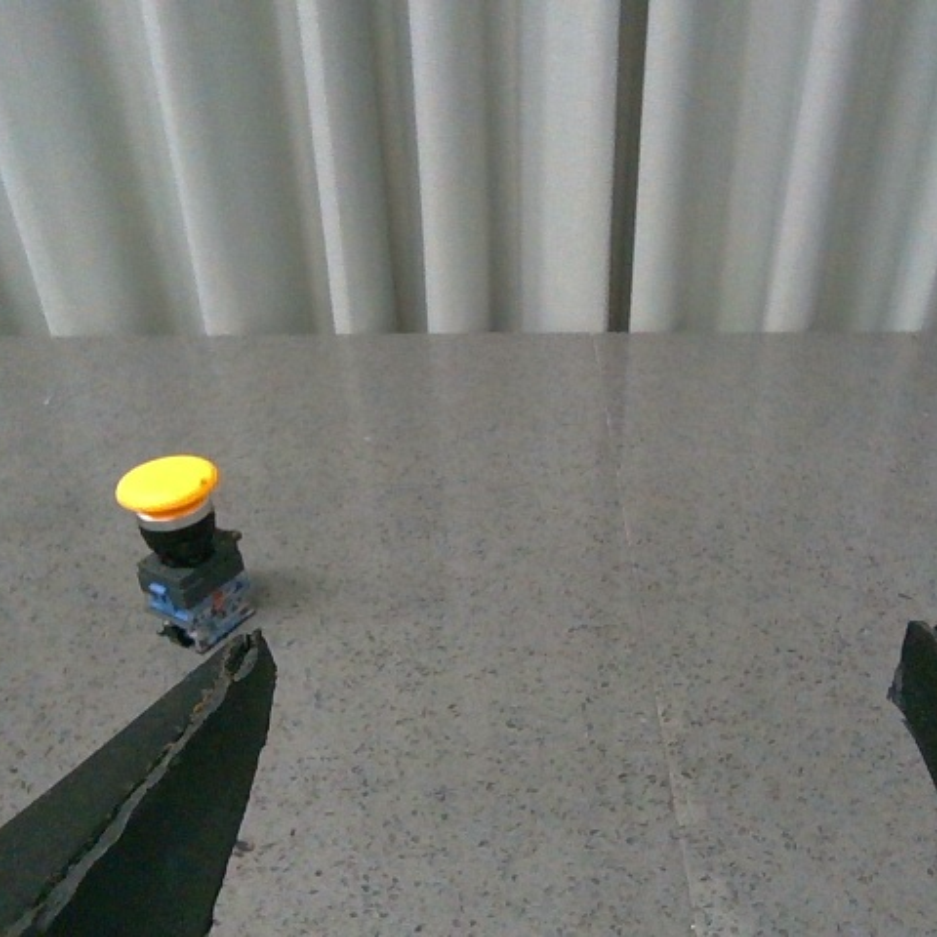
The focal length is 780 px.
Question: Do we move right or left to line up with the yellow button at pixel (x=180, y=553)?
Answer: left

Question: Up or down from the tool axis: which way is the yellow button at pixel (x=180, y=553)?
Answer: down

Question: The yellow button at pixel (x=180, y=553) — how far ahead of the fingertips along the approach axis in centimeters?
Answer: 17

